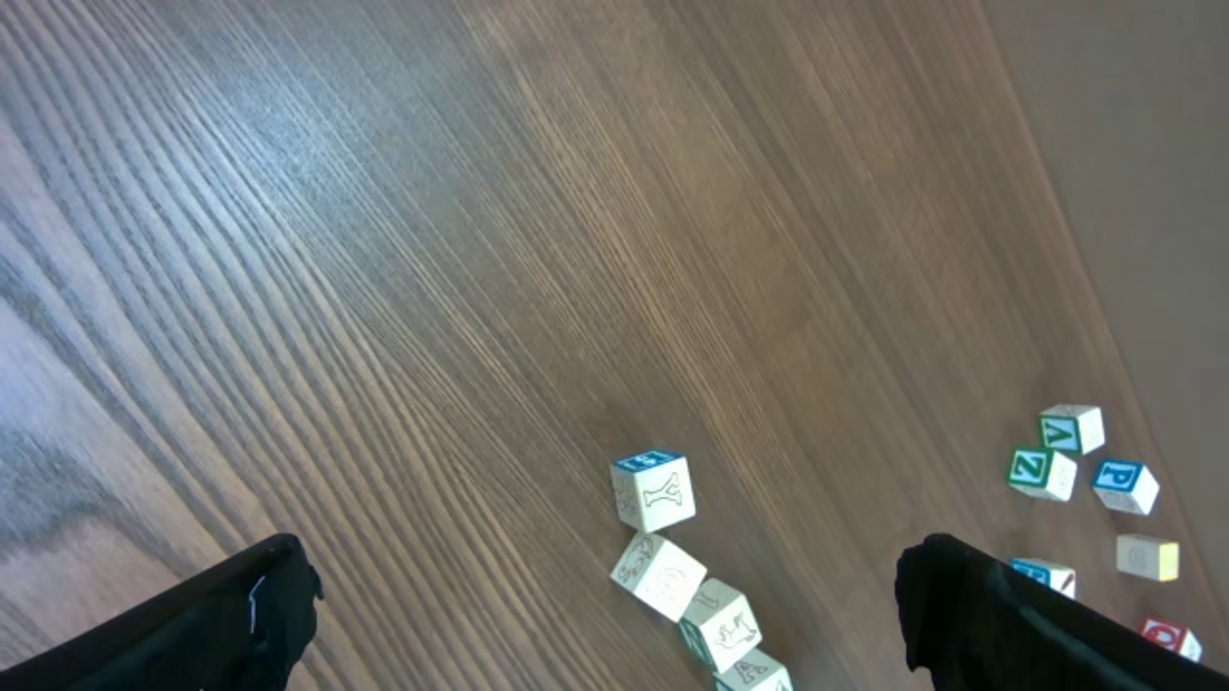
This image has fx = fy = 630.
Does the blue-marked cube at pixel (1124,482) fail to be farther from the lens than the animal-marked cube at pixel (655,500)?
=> no
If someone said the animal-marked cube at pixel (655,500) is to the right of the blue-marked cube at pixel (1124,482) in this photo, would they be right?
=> no
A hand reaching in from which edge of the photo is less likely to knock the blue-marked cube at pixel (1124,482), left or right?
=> left
